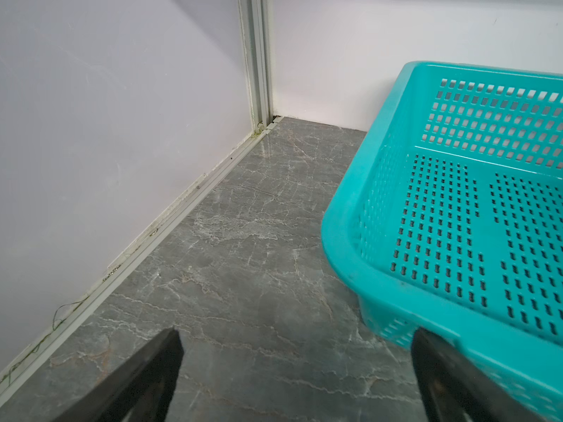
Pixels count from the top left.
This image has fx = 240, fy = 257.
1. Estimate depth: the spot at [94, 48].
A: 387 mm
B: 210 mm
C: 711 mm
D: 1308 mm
B
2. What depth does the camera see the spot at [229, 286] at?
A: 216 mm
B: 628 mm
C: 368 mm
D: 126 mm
A
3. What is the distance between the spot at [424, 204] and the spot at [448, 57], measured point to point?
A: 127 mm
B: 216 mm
B
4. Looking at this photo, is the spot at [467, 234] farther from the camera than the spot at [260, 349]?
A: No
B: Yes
B
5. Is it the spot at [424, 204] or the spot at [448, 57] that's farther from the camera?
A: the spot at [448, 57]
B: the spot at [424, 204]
A
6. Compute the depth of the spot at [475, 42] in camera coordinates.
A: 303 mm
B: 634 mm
A
